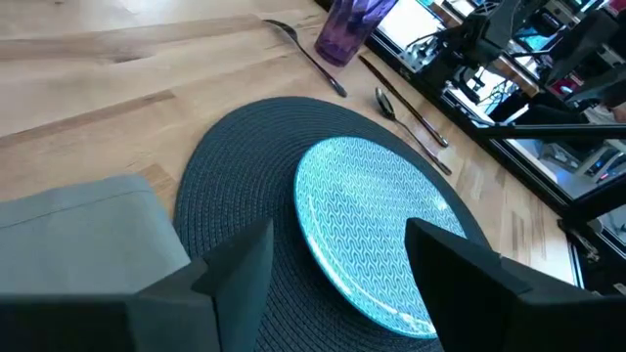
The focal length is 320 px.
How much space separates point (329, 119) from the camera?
404 millimetres

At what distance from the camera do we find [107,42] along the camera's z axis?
0.979 ft

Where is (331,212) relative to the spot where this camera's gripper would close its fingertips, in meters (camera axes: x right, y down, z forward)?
(0.004, 0.011, 0.173)

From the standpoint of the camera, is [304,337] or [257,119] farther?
[257,119]

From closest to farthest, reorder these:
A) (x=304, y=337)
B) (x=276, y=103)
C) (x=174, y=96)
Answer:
(x=304, y=337)
(x=174, y=96)
(x=276, y=103)

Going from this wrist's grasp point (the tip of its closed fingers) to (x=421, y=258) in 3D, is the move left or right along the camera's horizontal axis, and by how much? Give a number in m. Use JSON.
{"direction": "right", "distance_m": 0.021}

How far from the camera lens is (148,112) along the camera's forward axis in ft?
0.899

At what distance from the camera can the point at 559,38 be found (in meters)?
0.341

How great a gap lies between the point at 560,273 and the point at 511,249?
4.21 inches

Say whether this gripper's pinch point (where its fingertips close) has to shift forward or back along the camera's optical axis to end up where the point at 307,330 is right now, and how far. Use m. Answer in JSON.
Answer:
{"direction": "forward", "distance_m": 0.114}

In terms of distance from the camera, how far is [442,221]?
36.3 cm

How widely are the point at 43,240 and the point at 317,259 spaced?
0.169 meters

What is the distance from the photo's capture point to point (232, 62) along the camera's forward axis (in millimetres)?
378

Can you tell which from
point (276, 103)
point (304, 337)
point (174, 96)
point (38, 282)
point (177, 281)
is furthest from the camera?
point (276, 103)

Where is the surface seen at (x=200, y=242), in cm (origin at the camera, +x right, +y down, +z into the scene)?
(-8.2, 4.5, 22.4)

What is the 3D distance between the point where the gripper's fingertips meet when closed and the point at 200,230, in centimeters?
15.3

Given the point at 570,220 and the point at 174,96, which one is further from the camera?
the point at 570,220

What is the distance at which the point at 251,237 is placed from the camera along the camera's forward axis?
0.283 feet

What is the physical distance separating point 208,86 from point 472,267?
32.3 centimetres

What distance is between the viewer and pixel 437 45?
593mm

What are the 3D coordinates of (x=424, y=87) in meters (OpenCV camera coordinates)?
(0.216, -0.181, 0.623)

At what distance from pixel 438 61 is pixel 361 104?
230 millimetres

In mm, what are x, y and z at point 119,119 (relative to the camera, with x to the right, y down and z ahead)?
(-159, -48, 256)

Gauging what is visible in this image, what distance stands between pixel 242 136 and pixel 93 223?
14.8 centimetres

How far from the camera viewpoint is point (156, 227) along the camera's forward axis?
0.211m

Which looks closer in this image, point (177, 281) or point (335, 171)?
point (177, 281)

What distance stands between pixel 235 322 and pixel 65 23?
1.146 feet
